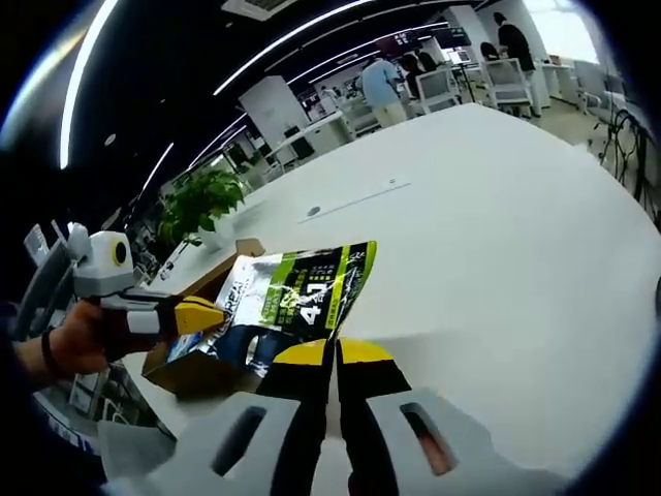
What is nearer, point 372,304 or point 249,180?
point 372,304

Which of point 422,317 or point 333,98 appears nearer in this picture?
point 422,317

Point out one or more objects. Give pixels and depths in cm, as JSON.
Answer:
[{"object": "potted plant", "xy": [201, 207], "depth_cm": 64.5}, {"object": "pouch", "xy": [294, 295], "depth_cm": 16.9}, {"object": "box", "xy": [191, 370], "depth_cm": 24.5}]

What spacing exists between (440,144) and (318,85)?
6023 millimetres

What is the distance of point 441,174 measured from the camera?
39.4 centimetres

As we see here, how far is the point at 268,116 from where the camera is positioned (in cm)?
475.3

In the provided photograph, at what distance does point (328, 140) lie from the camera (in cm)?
288.1

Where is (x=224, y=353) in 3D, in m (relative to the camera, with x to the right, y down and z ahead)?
(-0.092, 0.095, 0.155)

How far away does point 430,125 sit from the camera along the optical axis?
0.65 metres

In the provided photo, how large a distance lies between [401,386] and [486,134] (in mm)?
636

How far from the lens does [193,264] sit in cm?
85.1

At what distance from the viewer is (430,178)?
40.5cm

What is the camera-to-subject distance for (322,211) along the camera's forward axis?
0.53 metres

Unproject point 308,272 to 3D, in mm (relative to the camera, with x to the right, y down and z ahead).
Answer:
(-19, 23, 177)

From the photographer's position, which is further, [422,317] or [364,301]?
[364,301]

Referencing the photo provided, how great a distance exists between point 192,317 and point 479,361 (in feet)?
0.87

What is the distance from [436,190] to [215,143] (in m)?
6.43

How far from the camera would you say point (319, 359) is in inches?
3.31
